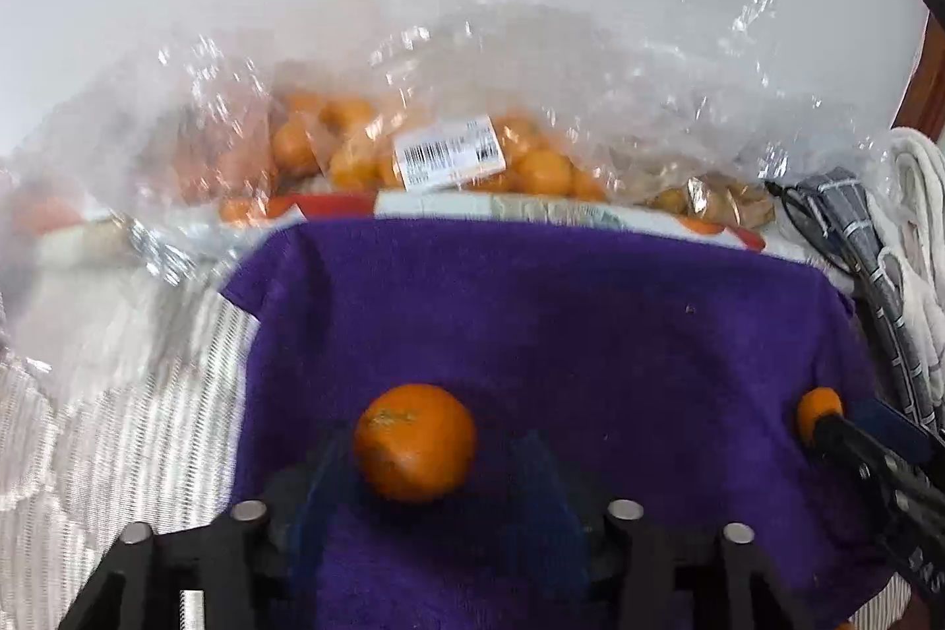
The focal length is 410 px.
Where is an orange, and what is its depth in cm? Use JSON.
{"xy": [415, 437], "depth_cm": 12.3}
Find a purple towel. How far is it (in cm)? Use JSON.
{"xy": [661, 363], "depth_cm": 17.4}
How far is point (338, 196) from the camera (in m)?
0.19
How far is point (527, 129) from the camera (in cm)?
21.0
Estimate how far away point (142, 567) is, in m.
0.05
